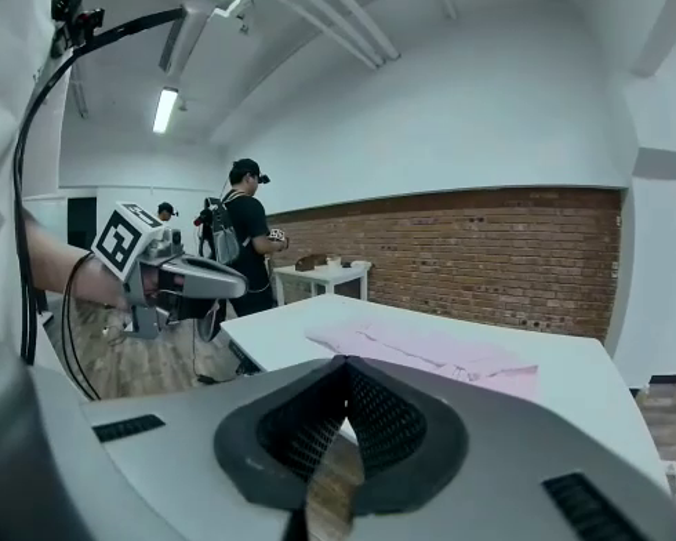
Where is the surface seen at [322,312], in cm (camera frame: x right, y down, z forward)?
(-6.8, 18.0, 88.3)

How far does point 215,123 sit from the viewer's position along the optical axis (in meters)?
2.817

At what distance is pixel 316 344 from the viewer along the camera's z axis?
24.09 inches

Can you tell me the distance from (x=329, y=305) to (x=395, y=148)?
1423mm

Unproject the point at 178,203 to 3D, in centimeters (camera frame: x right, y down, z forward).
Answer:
(-305.1, -123.0, 332.4)

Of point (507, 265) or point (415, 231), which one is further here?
point (415, 231)

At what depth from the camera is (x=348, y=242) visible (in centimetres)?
217.9

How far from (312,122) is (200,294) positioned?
8.359 feet

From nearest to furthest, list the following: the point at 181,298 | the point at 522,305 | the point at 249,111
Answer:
the point at 181,298, the point at 522,305, the point at 249,111

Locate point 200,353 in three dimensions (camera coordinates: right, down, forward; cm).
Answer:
(-136.7, 84.3, 181.9)

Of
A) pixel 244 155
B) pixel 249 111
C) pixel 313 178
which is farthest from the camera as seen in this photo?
pixel 244 155

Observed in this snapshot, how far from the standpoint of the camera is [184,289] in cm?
21.3

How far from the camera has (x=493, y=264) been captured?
1.328 metres

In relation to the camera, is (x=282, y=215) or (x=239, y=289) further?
(x=282, y=215)

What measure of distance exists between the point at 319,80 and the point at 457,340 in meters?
2.851

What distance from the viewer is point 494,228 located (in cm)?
128.5

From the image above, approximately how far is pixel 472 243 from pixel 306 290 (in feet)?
6.543

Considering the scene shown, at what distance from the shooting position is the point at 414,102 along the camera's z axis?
1.350 metres

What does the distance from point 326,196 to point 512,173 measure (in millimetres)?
1686

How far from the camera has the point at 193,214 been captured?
3.578 meters

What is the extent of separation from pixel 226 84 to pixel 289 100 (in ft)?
2.858

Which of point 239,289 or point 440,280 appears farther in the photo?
point 440,280

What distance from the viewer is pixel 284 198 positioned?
2585mm
